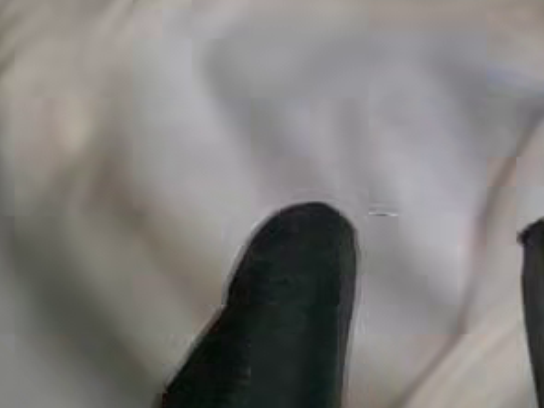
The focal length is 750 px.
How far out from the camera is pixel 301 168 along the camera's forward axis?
0.307 m

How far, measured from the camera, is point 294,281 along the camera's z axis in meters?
0.075

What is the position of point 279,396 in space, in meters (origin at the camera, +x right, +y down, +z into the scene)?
(0.001, 0.016, 0.064)

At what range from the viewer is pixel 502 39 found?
39.9 centimetres

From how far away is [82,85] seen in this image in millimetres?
382

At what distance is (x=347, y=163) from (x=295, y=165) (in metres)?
0.023

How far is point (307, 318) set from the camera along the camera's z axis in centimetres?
7.2

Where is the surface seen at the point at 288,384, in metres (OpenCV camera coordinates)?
(0.002, 0.015, 0.065)

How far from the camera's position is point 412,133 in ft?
0.988

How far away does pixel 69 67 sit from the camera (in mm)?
395

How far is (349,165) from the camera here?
0.977 feet

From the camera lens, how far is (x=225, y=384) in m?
0.065

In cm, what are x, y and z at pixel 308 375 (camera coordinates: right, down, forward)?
(0.3, 1.5, 6.7)
